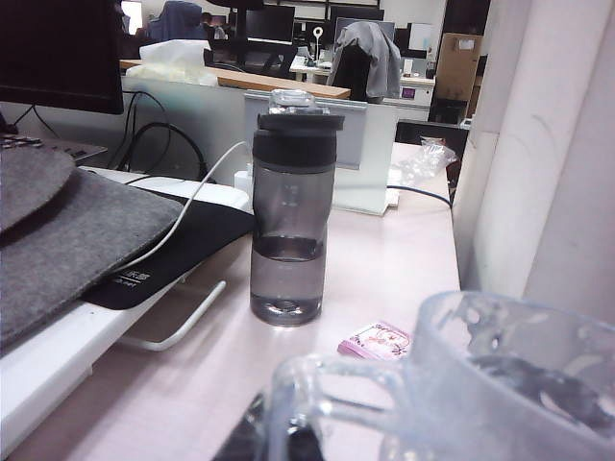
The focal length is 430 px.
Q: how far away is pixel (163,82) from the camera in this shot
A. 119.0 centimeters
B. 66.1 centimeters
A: B. 66.1 centimeters
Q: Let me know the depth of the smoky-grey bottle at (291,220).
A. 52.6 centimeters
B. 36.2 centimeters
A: B. 36.2 centimeters
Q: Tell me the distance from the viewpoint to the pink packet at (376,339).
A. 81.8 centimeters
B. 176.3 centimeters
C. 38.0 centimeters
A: C. 38.0 centimeters
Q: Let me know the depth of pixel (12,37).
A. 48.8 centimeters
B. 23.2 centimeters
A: A. 48.8 centimeters
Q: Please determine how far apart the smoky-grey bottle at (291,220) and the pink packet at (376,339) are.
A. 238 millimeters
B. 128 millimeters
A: B. 128 millimeters
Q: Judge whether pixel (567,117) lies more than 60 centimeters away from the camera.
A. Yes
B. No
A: B. No
